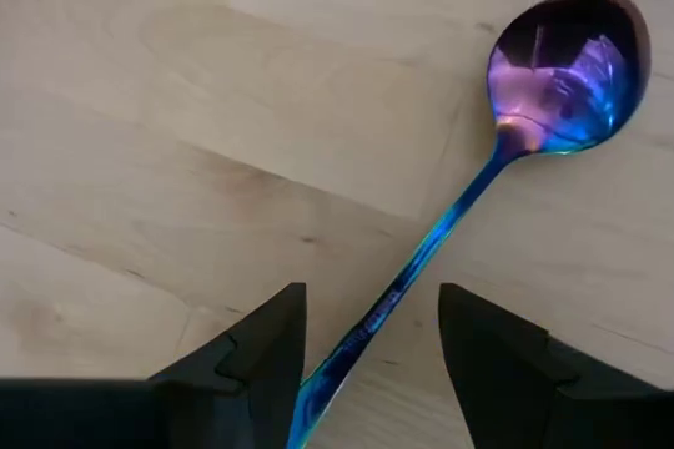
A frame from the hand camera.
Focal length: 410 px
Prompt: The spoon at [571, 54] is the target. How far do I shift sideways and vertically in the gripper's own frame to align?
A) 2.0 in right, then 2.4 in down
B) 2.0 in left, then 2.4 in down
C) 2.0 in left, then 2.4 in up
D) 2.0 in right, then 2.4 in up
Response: D

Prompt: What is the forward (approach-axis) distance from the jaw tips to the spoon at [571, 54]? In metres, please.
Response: 0.020 m

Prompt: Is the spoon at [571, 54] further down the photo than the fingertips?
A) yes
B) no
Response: B

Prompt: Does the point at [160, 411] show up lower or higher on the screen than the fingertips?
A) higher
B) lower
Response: B

